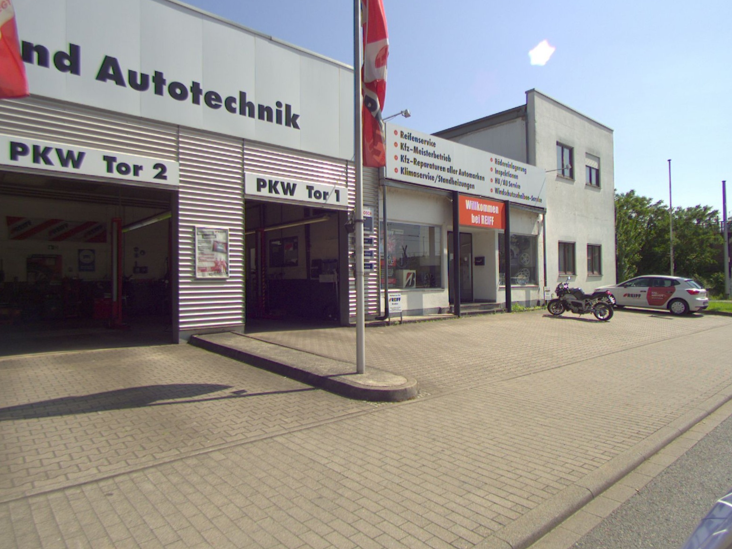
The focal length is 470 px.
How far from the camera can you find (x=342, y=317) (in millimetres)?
12469

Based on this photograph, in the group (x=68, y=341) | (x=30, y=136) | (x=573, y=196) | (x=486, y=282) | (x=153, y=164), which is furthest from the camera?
(x=573, y=196)

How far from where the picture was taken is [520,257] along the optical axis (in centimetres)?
1912

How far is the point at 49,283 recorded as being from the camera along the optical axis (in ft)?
51.0

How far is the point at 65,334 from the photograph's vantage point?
11.2 meters

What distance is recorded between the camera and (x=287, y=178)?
11.0 metres

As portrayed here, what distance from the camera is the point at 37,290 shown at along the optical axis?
15297 millimetres

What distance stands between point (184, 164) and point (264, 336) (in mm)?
3925

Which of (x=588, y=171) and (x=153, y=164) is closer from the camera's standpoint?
(x=153, y=164)

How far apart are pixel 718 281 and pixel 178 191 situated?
45369 mm

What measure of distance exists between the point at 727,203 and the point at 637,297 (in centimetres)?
2755

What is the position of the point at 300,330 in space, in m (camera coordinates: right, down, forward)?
(-1.59, 1.32, 11.36)

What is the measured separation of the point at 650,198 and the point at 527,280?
32.3 meters

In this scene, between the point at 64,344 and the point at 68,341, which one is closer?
the point at 64,344

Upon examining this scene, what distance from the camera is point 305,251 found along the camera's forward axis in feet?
51.4

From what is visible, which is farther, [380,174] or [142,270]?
[142,270]

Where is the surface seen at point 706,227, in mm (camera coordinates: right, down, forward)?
(28973, -3877, 39997)

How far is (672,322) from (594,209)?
29.5ft

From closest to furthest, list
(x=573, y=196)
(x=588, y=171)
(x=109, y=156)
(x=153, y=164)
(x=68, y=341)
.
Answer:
(x=109, y=156) < (x=153, y=164) < (x=68, y=341) < (x=573, y=196) < (x=588, y=171)

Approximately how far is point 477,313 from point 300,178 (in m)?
7.52

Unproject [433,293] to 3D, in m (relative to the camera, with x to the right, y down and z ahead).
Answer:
(2.12, 0.57, 14.66)

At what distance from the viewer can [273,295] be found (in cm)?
1724

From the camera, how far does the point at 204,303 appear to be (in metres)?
9.66
